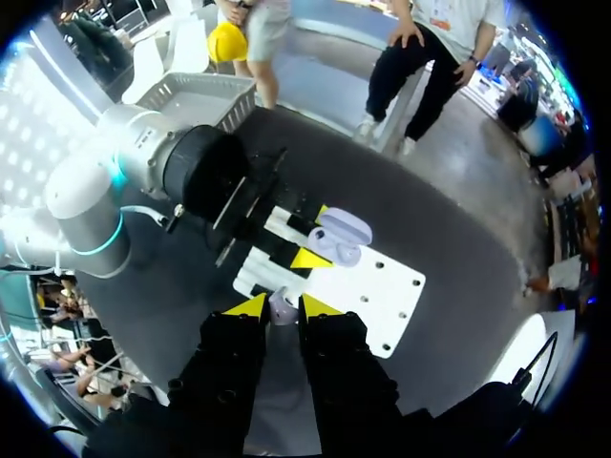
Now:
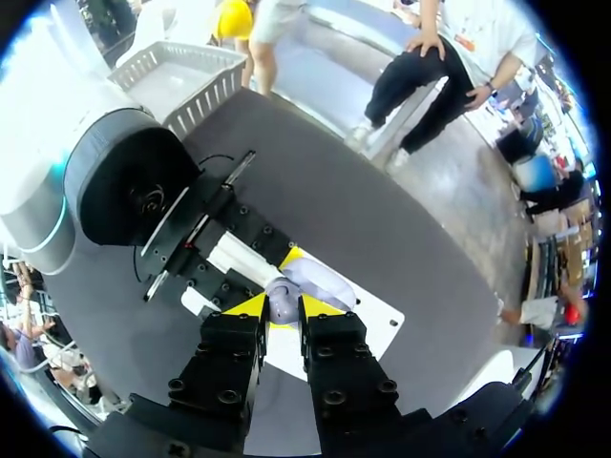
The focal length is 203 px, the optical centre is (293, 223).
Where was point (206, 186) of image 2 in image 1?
[258, 174]
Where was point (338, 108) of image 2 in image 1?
[341, 109]
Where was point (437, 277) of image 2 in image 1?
[449, 239]
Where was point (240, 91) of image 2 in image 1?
[254, 109]
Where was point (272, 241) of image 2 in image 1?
[308, 205]
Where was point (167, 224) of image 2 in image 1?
[231, 206]
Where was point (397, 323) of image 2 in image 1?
[420, 283]
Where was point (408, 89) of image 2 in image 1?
[399, 80]
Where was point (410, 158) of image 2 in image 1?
[417, 145]
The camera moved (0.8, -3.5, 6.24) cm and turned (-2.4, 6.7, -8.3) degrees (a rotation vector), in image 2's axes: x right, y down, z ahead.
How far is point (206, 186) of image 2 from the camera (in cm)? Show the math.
Same point in image 1: (258, 174)
Lens distortion: too large to triangulate
Depth by eye: about 11.6 cm
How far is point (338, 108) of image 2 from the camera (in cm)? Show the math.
Same point in image 1: (341, 109)
Lens distortion: too large to triangulate
Depth by eye: about 116.1 cm
